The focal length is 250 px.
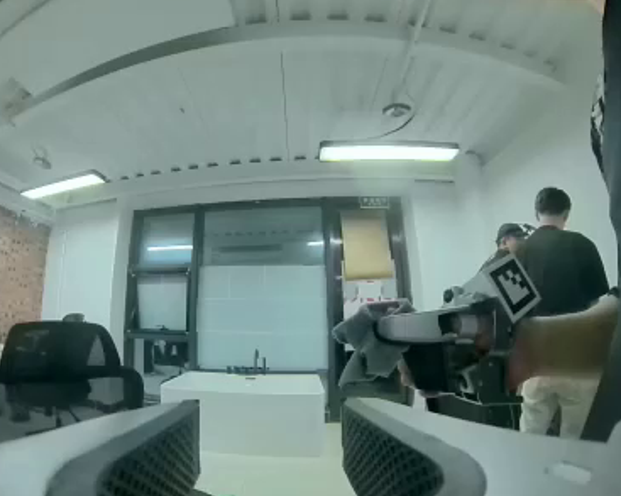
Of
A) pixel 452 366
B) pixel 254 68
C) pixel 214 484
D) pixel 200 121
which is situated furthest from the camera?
pixel 200 121

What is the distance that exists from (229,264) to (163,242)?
1033mm

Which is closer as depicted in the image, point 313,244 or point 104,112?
point 104,112

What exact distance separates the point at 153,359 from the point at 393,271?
3.25 meters

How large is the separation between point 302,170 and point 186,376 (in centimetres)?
267.6

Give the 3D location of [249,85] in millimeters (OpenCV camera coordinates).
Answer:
(-452, -1329, 1881)

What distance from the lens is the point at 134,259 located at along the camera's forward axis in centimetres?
300.5

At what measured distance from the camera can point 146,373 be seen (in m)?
2.63

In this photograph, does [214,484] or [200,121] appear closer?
[214,484]

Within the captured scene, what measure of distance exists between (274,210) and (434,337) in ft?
10.47

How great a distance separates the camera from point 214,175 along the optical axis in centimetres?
292.3

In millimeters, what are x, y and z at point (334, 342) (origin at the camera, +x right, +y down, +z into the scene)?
(293, 1090, 2842)

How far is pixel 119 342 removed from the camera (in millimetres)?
2554

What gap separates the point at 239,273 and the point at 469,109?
303.4 cm

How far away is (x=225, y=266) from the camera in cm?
305.4

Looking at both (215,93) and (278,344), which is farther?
(278,344)

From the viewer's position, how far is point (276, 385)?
87.05 inches

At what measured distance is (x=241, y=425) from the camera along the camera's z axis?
5.950 ft

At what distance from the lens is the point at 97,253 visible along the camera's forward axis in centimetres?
268.5

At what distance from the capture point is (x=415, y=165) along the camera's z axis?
3114 mm

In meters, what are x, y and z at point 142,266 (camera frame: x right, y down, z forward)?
(-2.229, 0.210, 2.966)

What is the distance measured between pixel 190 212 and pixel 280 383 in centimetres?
249.5

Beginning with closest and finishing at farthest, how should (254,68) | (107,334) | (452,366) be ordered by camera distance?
(452,366)
(107,334)
(254,68)
